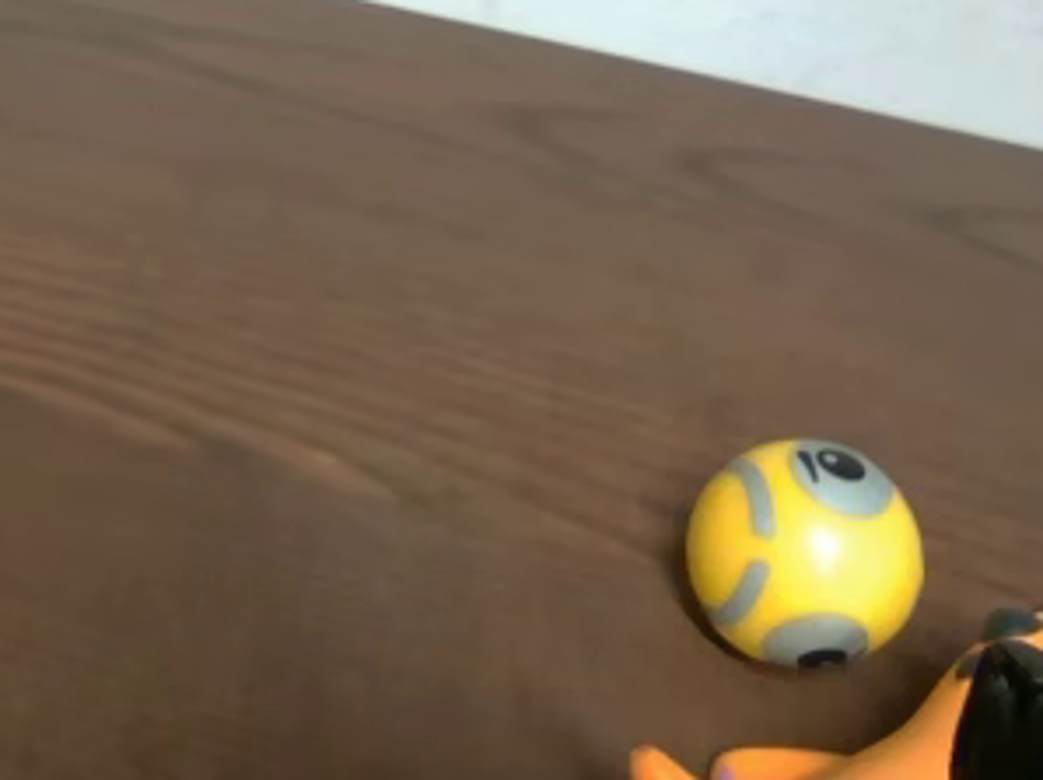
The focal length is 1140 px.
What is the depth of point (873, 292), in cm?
46.0
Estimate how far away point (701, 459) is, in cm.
36.6
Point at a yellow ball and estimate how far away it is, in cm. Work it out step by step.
Location: (799, 526)
Edge pixels: (687, 554), (918, 554)
Apparent size = 918 - 687 = 231 px
True size ≈ 5.6 cm
Distance from the camera = focal length × true size / apparent size = 1140 × 5.6 / 231 = 27.6 cm
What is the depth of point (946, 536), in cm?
35.2
